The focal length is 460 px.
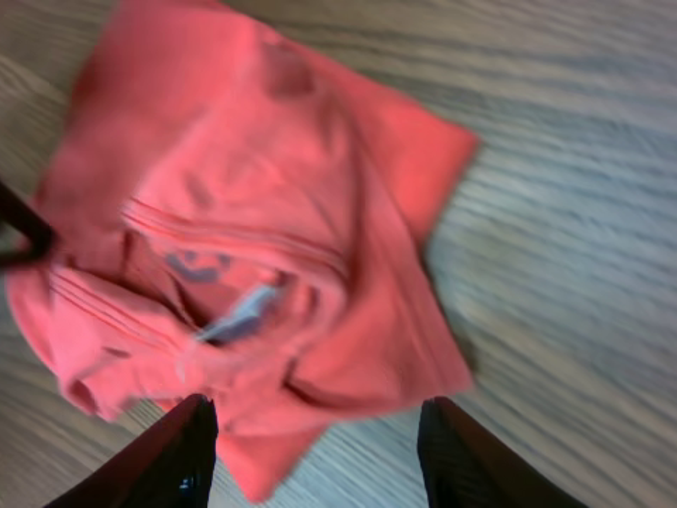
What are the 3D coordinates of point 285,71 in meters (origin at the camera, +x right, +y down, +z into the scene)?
(-0.022, -0.074, 0.184)

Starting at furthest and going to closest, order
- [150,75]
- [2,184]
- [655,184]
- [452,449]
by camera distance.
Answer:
1. [150,75]
2. [655,184]
3. [2,184]
4. [452,449]

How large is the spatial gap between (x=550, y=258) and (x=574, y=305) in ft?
0.07

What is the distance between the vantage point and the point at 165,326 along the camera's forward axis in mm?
200

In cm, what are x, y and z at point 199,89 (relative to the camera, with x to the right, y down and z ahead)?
(-6.7, -7.9, 21.5)

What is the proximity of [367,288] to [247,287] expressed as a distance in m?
0.05

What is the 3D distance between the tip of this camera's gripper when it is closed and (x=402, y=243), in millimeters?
112

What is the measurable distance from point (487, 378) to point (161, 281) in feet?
0.52

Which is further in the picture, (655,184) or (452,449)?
(655,184)

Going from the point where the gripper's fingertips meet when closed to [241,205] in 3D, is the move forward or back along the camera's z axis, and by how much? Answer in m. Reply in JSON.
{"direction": "forward", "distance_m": 0.083}

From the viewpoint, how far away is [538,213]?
0.21 meters

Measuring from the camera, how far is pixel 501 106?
0.21 meters

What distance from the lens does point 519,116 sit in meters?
0.21

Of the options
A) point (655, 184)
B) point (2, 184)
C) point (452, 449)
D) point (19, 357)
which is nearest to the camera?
point (452, 449)

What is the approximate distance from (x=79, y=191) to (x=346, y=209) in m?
0.15

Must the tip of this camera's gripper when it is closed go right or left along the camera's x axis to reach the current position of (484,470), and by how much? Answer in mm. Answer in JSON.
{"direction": "right", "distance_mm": 25}

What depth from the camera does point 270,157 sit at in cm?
17.8

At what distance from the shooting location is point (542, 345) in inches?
8.04

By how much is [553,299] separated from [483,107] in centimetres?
9.2

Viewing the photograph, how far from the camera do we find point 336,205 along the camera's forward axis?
179mm

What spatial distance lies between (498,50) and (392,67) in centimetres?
4.9

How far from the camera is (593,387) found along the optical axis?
0.20 metres

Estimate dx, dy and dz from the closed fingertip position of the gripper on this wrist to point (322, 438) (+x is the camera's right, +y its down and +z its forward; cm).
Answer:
(-0.4, 6.0, 14.1)

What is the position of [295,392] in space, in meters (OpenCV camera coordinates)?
(-0.020, 0.064, 0.211)

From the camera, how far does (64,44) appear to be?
0.982ft

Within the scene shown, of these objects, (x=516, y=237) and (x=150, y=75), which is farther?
(x=150, y=75)

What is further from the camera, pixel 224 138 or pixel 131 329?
pixel 131 329
